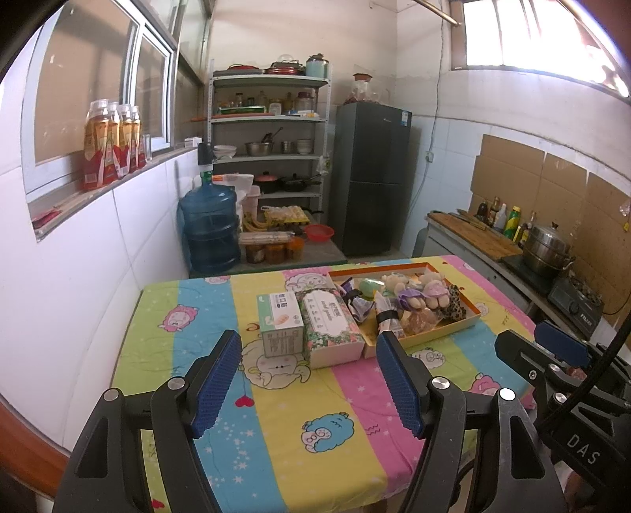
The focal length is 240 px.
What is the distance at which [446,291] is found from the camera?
0.446 meters

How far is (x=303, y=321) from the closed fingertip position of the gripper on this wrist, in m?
0.267

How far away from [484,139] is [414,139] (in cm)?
87.1

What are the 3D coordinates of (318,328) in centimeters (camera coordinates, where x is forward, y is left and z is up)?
(37.0, -1.2, -9.0)

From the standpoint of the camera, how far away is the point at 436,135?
5.731 feet

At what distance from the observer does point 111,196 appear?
370 millimetres

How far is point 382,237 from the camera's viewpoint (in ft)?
7.956

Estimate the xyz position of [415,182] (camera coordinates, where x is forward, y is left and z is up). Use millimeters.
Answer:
(2168, -1044, 874)

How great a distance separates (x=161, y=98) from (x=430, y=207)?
2243mm

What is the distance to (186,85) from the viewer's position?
132.4 centimetres

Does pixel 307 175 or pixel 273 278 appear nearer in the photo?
pixel 273 278

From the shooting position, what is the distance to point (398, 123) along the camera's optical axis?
175.1 cm

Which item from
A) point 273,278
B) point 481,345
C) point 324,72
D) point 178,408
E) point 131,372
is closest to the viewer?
point 178,408

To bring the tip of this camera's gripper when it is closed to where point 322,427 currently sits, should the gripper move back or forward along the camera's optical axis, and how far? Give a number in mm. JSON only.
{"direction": "forward", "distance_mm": 154}

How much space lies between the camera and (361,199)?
2.120m

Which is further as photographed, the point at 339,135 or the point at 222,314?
the point at 339,135

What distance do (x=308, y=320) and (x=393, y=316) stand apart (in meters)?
0.161

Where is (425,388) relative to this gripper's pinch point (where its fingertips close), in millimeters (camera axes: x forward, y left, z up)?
(-56, -42, -8)

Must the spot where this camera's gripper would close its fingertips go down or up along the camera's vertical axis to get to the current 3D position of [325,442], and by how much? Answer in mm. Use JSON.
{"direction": "down", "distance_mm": 194}

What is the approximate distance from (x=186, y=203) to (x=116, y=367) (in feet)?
2.657

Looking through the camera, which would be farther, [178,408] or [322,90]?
[322,90]

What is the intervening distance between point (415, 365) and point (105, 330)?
0.487 meters

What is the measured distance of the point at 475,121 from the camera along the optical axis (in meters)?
1.302

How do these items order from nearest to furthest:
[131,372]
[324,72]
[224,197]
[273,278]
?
[131,372] → [273,278] → [224,197] → [324,72]

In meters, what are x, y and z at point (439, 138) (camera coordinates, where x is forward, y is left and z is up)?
(1.721, -1.146, 1.178)

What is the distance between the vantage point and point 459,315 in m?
0.447

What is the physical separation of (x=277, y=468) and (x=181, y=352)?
0.847ft
